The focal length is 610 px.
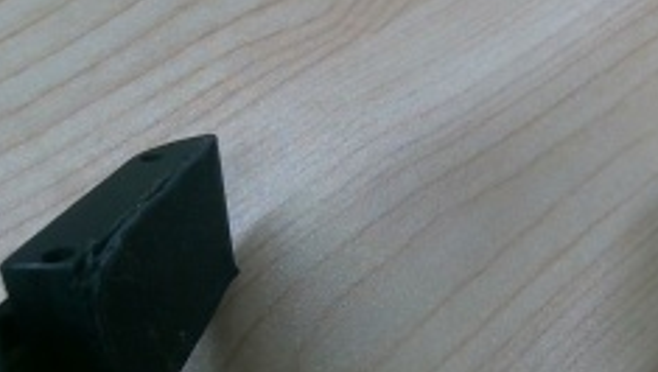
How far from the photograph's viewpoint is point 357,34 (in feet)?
0.398

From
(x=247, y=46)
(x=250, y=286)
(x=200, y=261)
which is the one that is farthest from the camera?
(x=247, y=46)

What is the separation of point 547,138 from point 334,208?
1.60 inches

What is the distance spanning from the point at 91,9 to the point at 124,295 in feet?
0.283

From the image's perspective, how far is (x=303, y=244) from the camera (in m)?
0.105

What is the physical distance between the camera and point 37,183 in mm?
117

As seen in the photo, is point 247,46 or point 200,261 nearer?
point 200,261

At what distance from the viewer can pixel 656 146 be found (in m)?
0.103

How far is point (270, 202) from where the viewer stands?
109 mm

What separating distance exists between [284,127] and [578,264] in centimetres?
5.8

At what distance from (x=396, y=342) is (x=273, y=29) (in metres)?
0.066

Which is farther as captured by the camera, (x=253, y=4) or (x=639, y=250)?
(x=253, y=4)

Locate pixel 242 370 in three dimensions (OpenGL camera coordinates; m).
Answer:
(-0.013, -0.029, -0.098)

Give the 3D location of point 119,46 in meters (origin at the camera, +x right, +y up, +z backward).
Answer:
(-0.040, 0.027, -0.127)

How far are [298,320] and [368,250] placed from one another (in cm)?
1.6

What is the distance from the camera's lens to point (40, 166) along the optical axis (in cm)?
11.8

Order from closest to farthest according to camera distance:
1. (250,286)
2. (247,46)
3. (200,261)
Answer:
1. (200,261)
2. (250,286)
3. (247,46)

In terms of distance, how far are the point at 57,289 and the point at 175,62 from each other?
7.2 cm

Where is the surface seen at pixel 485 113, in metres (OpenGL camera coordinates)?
(0.029, 0.014, -0.110)

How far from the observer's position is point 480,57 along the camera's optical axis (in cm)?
11.6

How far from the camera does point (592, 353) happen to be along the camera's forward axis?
0.090m

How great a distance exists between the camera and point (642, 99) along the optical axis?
0.351ft
